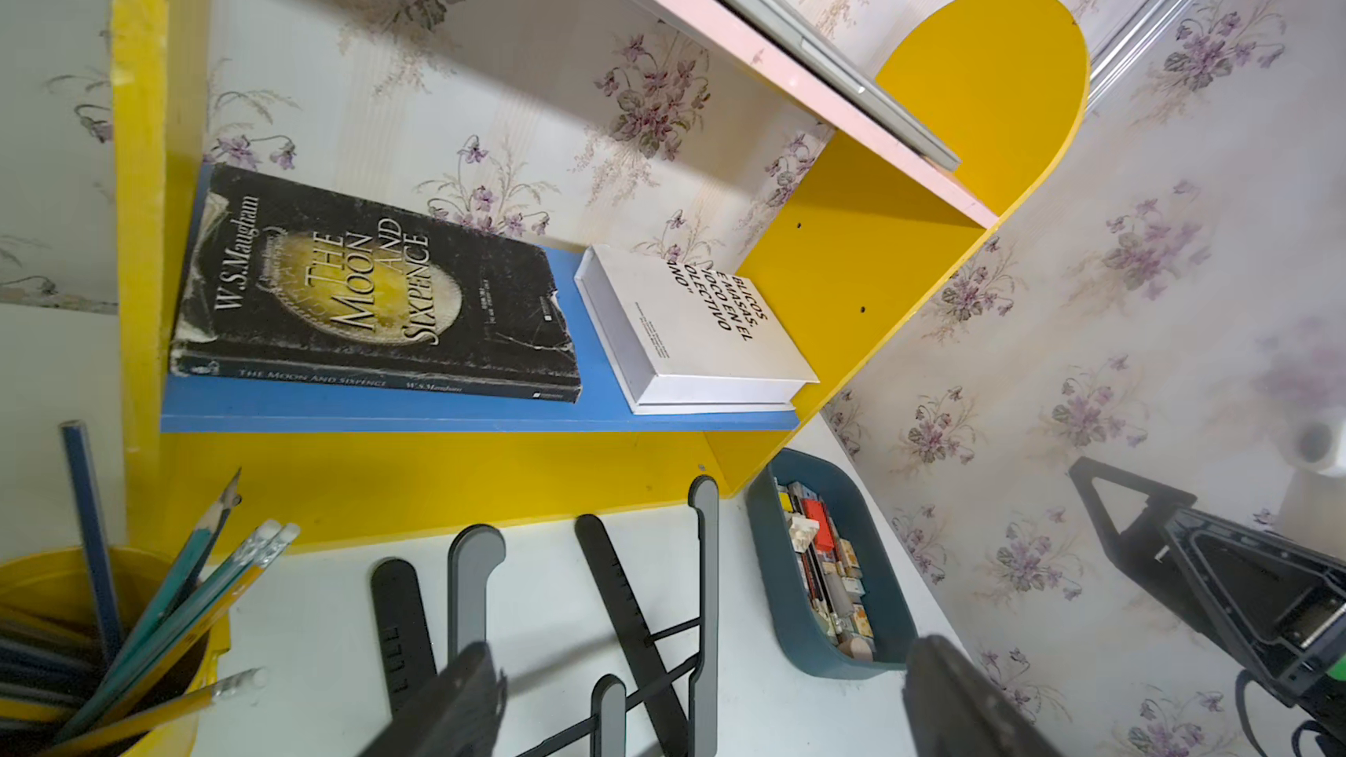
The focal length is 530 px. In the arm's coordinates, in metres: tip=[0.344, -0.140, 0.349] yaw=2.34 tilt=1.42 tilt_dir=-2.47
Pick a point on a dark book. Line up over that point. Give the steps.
Dark book: at (339, 288)
Spot straight below the gripper: below the image
Offset right in the image ≈ -0.155 m
Offset up in the image ≈ 0.241 m
Image right, in the arm's axes = (cos(yaw), sin(yaw)) = (cos(2.34), sin(2.34)) = (-0.696, 0.718)
Image up, in the arm's axes = (-sin(yaw), cos(yaw)) = (-0.718, -0.696)
Move = offset right × image right + offset up × image up = -0.155 × (-0.696, 0.718) + 0.241 × (-0.718, -0.696) = (-0.065, -0.279) m
Goal = tip + move = (0.344, -0.140) + (-0.065, -0.279) = (0.279, -0.419) m
Length of the move = √((-0.065)² + (-0.279)²) = 0.286 m
Lined up to begin with (within 0.02 m)? 0.286 ≥ 0.02, so no
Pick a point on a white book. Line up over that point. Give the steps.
White book: at (696, 341)
Spot straight below the gripper: below the image
Offset right in the image ≈ 0.086 m
Offset up in the image ≈ 0.344 m
Image right, in the arm's axes = (cos(yaw), sin(yaw)) = (cos(2.34), sin(2.34)) = (-0.696, 0.718)
Image up, in the arm's axes = (-sin(yaw), cos(yaw)) = (-0.718, -0.696)
Move = offset right × image right + offset up × image up = 0.086 × (-0.696, 0.718) + 0.344 × (-0.718, -0.696) = (-0.307, -0.178) m
Goal = tip + move = (0.344, -0.140) + (-0.307, -0.178) = (0.037, -0.318) m
Length of the move = √((-0.307)² + (-0.178)²) = 0.355 m
Lined up to begin with (within 0.02 m)? 0.355 ≥ 0.02, so no
